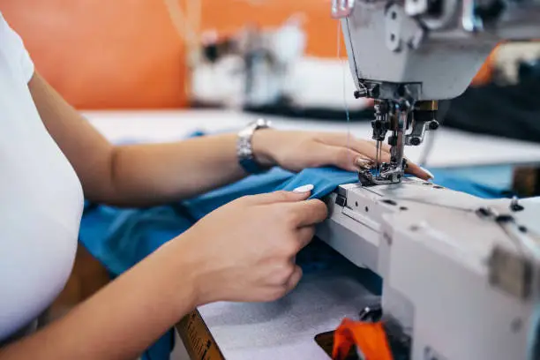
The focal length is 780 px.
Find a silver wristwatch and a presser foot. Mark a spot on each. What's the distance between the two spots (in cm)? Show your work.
Silver wristwatch: at (248, 147), depth: about 83.0 cm
Presser foot: at (383, 175), depth: about 65.8 cm
Difference across the image: about 12.2 cm
Depth difference = 83.0 - 65.8 = 17.2 cm
Distance = sqrt(difference across the image^2 + depth difference^2) = sqrt(12.2^2 + 17.2^2) = 21.1 cm
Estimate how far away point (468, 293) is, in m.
0.510
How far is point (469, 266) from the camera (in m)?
0.509
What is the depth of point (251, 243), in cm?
59.5
